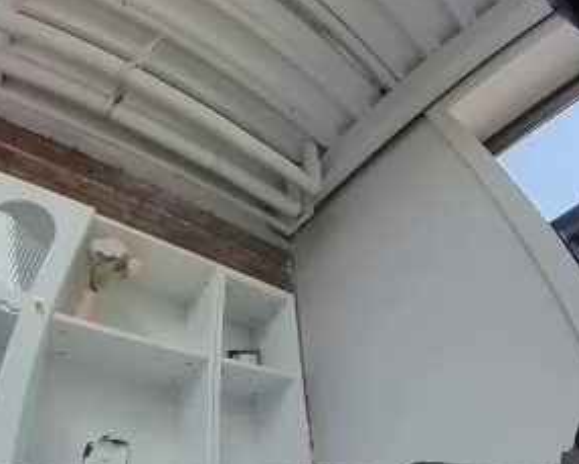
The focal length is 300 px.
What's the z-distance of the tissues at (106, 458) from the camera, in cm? Depth: 44.1 centimetres.
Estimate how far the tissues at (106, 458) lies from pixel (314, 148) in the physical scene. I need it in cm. My estimate is 178.0 centimetres.
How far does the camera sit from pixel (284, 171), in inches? The camera is 59.6 inches from pixel (284, 171).
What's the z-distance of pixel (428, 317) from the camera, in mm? The camera is 1000 millimetres from pixel (428, 317).
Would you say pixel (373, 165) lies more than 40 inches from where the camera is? yes
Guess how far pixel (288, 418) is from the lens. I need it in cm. That's 82.5 centimetres.
